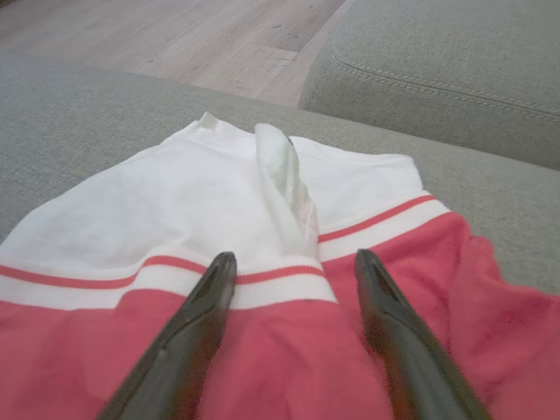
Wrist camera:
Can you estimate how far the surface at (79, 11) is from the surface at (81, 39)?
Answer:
About 303 millimeters.
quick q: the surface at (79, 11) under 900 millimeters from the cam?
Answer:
No.
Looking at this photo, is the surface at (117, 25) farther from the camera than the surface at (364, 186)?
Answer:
Yes.
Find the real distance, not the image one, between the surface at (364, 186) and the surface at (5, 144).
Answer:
About 249 millimeters.
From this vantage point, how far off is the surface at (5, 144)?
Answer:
About 226 millimeters.
